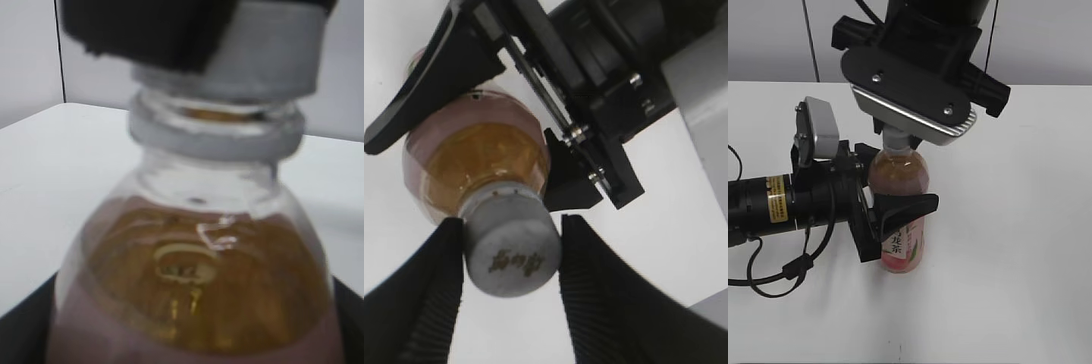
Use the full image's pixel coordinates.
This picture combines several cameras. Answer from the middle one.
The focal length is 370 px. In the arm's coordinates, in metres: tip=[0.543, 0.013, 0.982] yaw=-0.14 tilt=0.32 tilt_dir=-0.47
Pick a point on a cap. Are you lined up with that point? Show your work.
Cap: at (515, 255)
Where the gripper would land: (513, 246)
Error right in the image ≈ -0.003 m
Error up in the image ≈ 0.009 m (measured in the arm's xy plane; from this camera angle, the point appears below the landing spot)
Image right, in the arm's axes = (cos(yaw), sin(yaw)) = (cos(-0.14), sin(-0.14)) = (0.990, -0.140)
Image up, in the arm's axes = (-sin(yaw), cos(yaw)) = (0.140, 0.990)
Move = error right · image right + error up · image up = -0.003 · (0.990, -0.140) + 0.009 · (0.140, 0.990) = (-0.002, 0.009) m
Target = tip + move = (0.543, 0.013) + (-0.002, 0.009) = (0.541, 0.022) m
Length of the move = √((-0.002)² + 0.009²) = 0.009 m
Lined up (within 0.02 m)? 0.009 < 0.02, so yes
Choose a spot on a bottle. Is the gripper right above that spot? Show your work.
Bottle: at (479, 163)
Where the gripper would land: (513, 246)
Error right in the image ≈ -0.005 m
Error up in the image ≈ 0.019 m
Image right, in the arm's axes = (cos(yaw), sin(yaw)) = (cos(-0.14), sin(-0.14)) = (0.990, -0.140)
Image up, in the arm's axes = (-sin(yaw), cos(yaw)) = (0.140, 0.990)
Move = error right · image right + error up · image up = -0.005 · (0.990, -0.140) + 0.019 · (0.140, 0.990) = (-0.002, 0.020) m
Target = tip + move = (0.543, 0.013) + (-0.002, 0.020) = (0.541, 0.033) m
Length of the move = √((-0.002)² + 0.020²) = 0.02010 m
Lined up (within 0.02 m)? 0.02010 ≥ 0.02, so no
